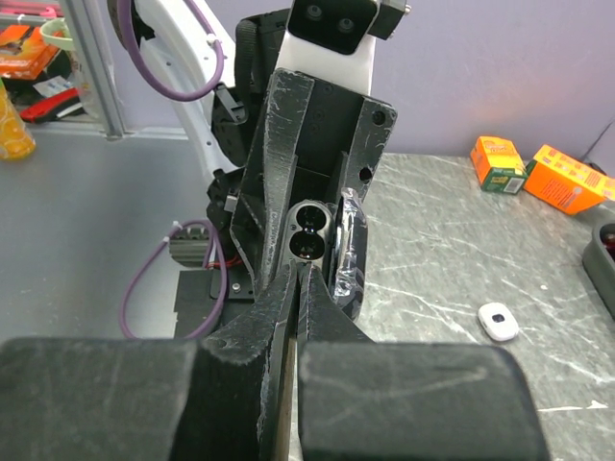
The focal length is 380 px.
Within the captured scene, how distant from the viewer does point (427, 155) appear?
798 mm

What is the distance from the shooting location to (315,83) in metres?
0.209

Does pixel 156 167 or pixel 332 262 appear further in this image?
pixel 156 167

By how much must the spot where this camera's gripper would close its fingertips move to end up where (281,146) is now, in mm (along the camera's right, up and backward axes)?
(-12, 61, -48)

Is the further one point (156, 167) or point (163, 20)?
point (156, 167)

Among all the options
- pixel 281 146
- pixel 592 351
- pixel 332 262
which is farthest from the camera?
pixel 592 351

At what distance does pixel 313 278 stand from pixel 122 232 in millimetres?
527

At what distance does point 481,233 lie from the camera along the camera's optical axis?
66.1cm

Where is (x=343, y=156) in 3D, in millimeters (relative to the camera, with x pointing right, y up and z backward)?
(16, 39, -205)

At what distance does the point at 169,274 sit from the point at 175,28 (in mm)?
314

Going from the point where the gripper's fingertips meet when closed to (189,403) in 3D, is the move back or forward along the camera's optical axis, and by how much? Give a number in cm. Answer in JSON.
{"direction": "back", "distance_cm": 11.6}

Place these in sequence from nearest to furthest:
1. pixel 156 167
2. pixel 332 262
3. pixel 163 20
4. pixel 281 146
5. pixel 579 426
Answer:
pixel 332 262, pixel 281 146, pixel 163 20, pixel 579 426, pixel 156 167

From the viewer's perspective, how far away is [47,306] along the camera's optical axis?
1.569 ft

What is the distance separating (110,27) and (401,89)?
0.513 m

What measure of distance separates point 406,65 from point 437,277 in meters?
0.388

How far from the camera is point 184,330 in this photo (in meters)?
0.475

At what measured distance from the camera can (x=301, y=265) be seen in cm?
14.5

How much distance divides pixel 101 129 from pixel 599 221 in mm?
974

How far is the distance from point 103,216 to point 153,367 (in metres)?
0.637

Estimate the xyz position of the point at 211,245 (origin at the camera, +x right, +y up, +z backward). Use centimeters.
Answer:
(-15.1, -2.5, -55.5)

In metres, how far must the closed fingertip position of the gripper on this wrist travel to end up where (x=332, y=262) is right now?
0.023

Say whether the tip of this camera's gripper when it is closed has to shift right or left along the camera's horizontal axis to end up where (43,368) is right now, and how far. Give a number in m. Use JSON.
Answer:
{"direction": "left", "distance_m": 0.018}

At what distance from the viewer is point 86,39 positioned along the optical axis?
1.948 feet

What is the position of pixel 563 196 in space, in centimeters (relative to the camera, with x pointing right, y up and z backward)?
(47.1, 6.1, -70.9)

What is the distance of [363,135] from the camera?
207 millimetres

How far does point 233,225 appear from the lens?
233 mm

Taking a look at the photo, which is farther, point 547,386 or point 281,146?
point 547,386
